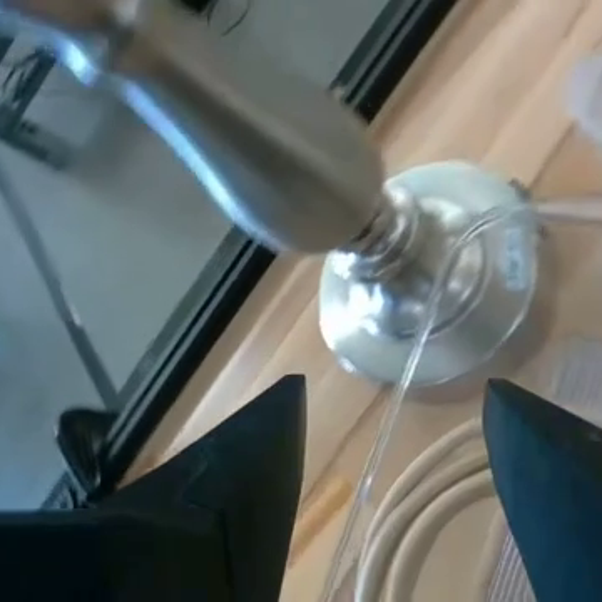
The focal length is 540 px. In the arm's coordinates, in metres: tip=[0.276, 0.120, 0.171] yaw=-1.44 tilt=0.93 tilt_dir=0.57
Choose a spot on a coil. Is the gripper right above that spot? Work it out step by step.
Coil: pixel (432, 494)
Spot straight below the gripper: (565, 500)
Error right in the image ≈ -0.066 m
Error up in the image ≈ 0.008 m
Image right, in the arm's axes = (cos(yaw), sin(yaw)) = (cos(-1.44), sin(-1.44)) = (0.130, -0.991)
Image up, in the arm's axes = (-sin(yaw), cos(yaw)) = (0.991, 0.130)
Move = error right · image right + error up · image up = -0.066 · (0.130, -0.991) + 0.008 · (0.991, 0.130) = (-0.001, 0.066) m
New position = tip + move = (0.276, 0.120) + (-0.001, 0.066) = (0.275, 0.186) m
Distance to move = √((-0.001)² + 0.066²) = 0.066 m
Lined up (within 0.02 m)? 0.066 ≥ 0.02, so no
